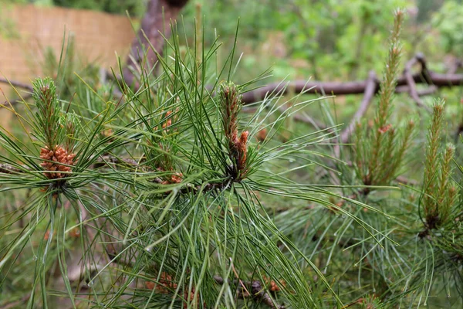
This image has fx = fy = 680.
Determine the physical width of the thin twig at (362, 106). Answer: 0.6 inches
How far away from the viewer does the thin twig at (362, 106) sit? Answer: 42.5 inches
